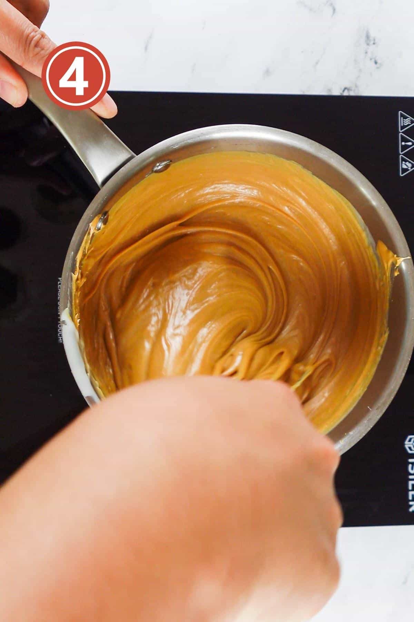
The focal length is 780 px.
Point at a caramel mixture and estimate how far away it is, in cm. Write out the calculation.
Location: (234, 283)
Edges: (77, 264), (388, 301)
Size in pixels = √((388 - 77)² + (301 - 264)²) = 313 px
Physical size ≈ 16.0 cm
Distance = focal length · physical size / size in pixels = 780 · 16.0 / 313 = 39.9 cm
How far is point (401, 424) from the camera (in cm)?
41.5
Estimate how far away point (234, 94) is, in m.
0.415
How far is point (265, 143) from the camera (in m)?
0.367
